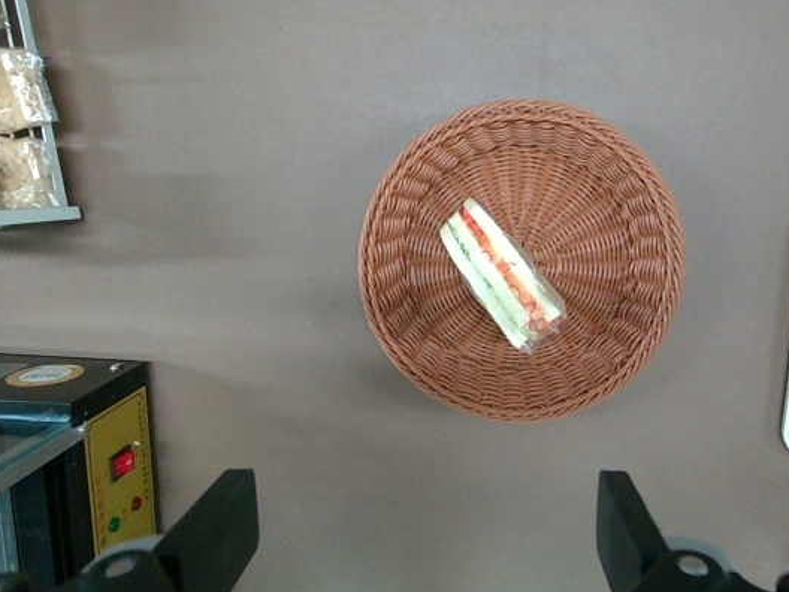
**Question:** How much farther forward along the gripper's pointing direction is the sandwich than the fingertips?
a: 100 mm
b: 599 mm
c: 181 mm
d: 330 mm
**Answer:** d

**Question:** How much farther forward along the gripper's pointing direction is the round reddish-brown basket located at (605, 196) than the fingertips?
a: 206 mm
b: 53 mm
c: 404 mm
d: 105 mm
**Answer:** c

**Question:** Test item: indicate whether the sandwich is located left or right of the gripper.
a: left
b: right
**Answer:** b

